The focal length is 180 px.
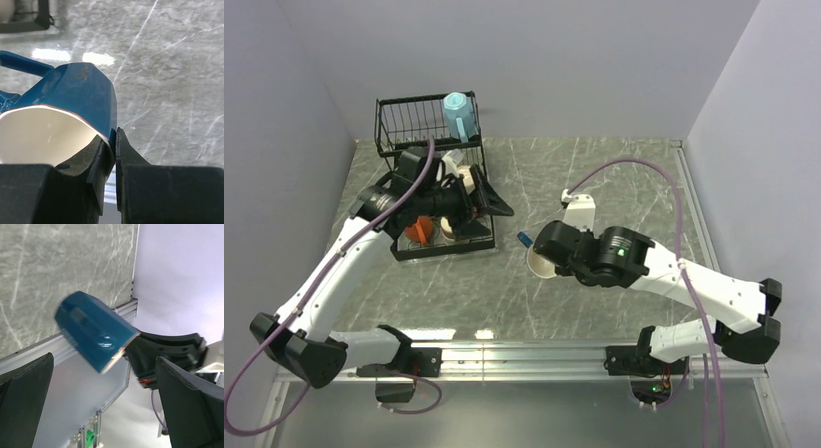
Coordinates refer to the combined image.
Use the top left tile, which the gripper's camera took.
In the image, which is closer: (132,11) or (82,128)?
(82,128)

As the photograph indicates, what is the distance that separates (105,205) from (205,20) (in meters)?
0.376

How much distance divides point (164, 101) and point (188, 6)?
0.609 ft

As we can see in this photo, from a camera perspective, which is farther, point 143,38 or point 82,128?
point 143,38

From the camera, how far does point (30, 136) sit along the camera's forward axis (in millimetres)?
150

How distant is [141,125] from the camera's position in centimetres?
37.8

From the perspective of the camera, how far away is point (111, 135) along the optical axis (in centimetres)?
12.0

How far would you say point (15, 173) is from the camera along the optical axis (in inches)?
1.32

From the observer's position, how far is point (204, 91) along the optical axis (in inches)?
13.96

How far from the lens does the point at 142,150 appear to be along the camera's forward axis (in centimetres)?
38.4

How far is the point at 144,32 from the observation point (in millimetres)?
356

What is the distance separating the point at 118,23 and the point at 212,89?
0.226m

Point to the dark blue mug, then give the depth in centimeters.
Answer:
(65, 100), 11.3 centimeters

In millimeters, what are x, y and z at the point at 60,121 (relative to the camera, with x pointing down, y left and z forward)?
(8, 47, 171)

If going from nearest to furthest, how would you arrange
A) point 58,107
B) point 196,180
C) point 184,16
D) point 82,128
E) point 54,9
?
point 196,180, point 58,107, point 82,128, point 184,16, point 54,9

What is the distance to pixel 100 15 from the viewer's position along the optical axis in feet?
1.190

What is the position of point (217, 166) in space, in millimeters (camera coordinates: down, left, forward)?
(113, -218, 369)

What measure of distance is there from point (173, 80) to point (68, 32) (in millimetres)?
234
